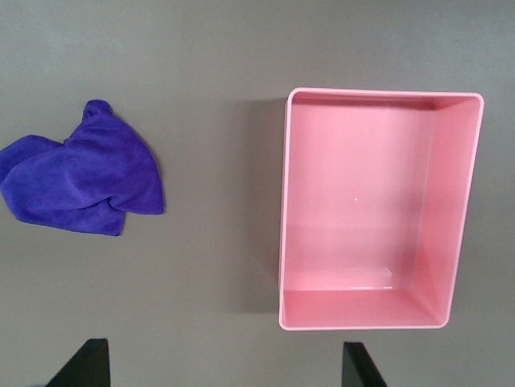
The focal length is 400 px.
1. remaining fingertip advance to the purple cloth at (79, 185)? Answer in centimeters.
38.1 cm
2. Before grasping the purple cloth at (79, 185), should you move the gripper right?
no
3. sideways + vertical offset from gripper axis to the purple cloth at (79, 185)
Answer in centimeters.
left 22.5 cm, then up 4.3 cm
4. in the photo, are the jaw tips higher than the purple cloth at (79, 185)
no
